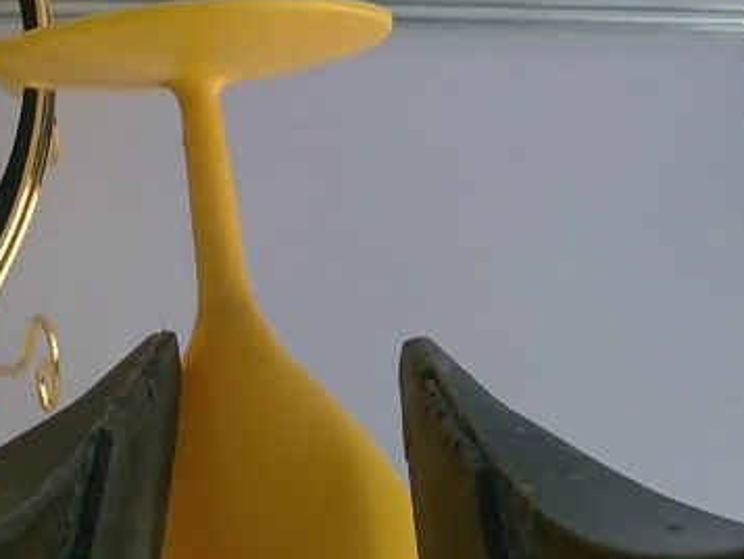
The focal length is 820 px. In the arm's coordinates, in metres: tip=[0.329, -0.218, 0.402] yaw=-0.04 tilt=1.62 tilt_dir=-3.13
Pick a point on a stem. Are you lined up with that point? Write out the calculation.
Stem: at (217, 234)
Going straight down, the gripper lands at: (281, 352)
Offset right in the image ≈ -0.016 m
Offset up in the image ≈ -0.015 m (measured in the arm's xy plane; from this camera angle, the point appears above the landing spot)
Image right, in the arm's axes = (cos(yaw), sin(yaw)) = (cos(-0.04), sin(-0.04)) = (0.999, -0.040)
Image up, in the arm's axes = (-sin(yaw), cos(yaw)) = (0.040, 0.999)
Move = offset right × image right + offset up × image up = -0.016 × (0.999, -0.040) + (-0.015) × (0.040, 0.999) = (-0.017, -0.014) m
Target = tip + move = (0.329, -0.218) + (-0.017, -0.014) = (0.312, -0.232) m
Distance to move = √((-0.017)² + (-0.014)²) = 0.022 m
Lined up (within 0.02 m)? 0.022 ≥ 0.02, so no
